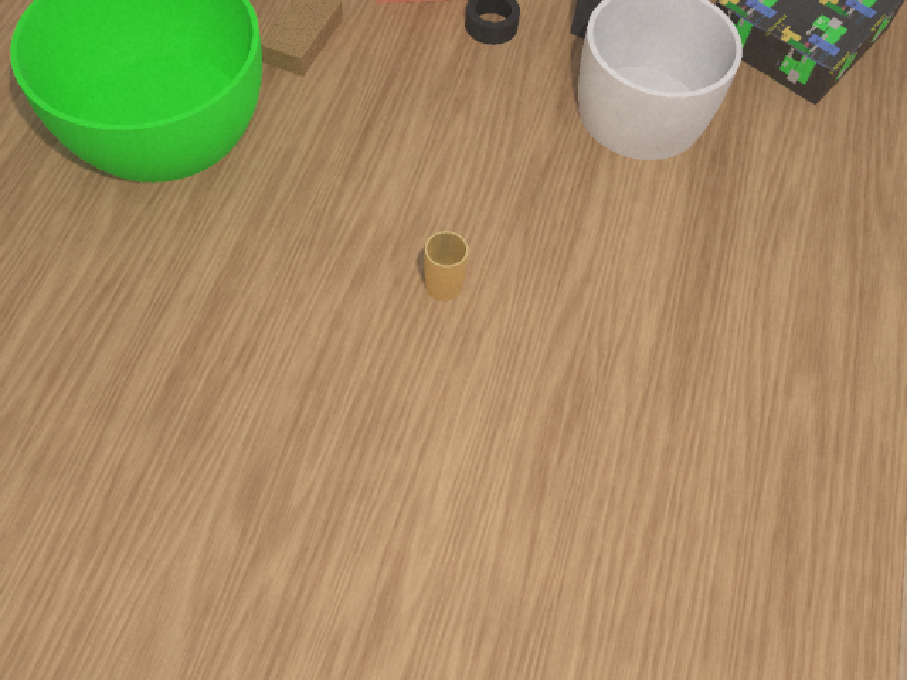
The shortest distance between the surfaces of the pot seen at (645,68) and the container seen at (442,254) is 7 inches.
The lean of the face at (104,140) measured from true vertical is 2°.
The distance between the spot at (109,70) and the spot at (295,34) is 6 inches.
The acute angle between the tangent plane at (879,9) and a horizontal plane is 1°.
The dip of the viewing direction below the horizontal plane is 61°.
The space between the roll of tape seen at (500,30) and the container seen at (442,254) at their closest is 9 inches.
